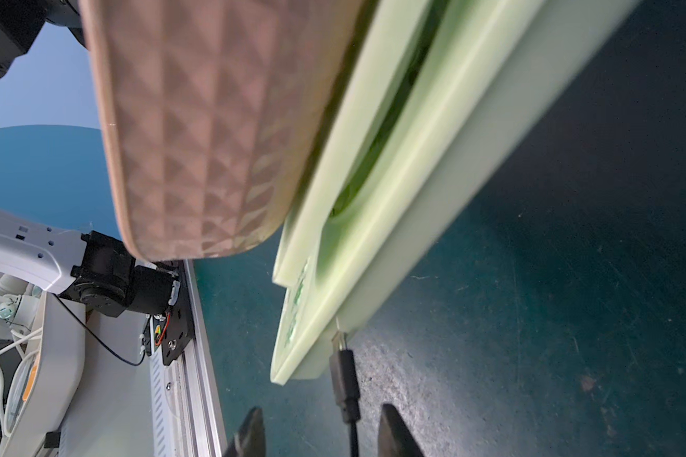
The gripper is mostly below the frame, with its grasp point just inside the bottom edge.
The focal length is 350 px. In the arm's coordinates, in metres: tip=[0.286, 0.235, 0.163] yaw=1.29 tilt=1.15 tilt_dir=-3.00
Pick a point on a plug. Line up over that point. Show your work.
Plug: at (341, 376)
Spot straight below the gripper: (505, 441)
Gap right in the image ~ 0.010 m (as if seen from straight overhead; perspective puts the point's pixel left of the landing spot)
Gap up in the image ~ 0.012 m
Image right, in the arm's axes = (cos(yaw), sin(yaw)) = (cos(1.29), sin(1.29)) = (0.277, 0.961)
Image up, in the arm's axes = (-sin(yaw), cos(yaw)) = (-0.961, 0.277)
Move = gap right * image right + gap up * image up = 0.010 * (0.277, 0.961) + 0.012 * (-0.961, 0.277) = (-0.009, 0.013) m
Target = tip + move = (0.286, 0.235) + (-0.009, 0.013) = (0.277, 0.248) m
Distance to move = sqrt((-0.009)**2 + 0.013**2) = 0.016 m
Lined up to begin with (within 0.02 m)? 0.016 < 0.02, so yes
